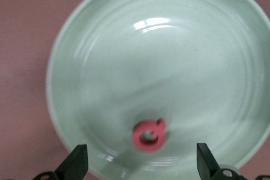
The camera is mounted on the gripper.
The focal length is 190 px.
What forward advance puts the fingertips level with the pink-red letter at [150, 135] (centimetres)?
The gripper's remaining advance to be level with the pink-red letter at [150, 135] is 2.1 centimetres.

